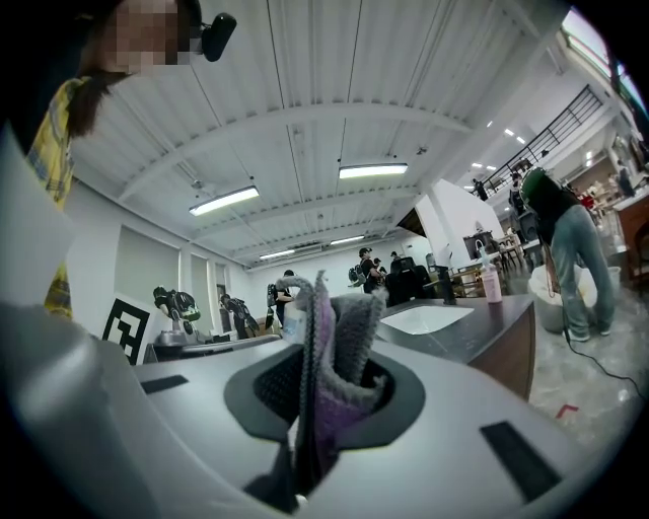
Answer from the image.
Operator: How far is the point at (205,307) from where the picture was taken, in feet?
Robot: 11.0 feet
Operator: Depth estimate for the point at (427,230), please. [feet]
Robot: 12.1 feet
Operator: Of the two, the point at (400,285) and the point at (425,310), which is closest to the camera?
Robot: the point at (425,310)
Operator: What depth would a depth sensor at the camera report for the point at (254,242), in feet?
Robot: 14.5 feet
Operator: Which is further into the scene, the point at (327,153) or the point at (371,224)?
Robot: the point at (371,224)
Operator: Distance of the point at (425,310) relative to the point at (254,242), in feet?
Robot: 15.6 feet
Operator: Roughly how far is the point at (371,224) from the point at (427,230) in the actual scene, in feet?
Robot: 6.0 feet
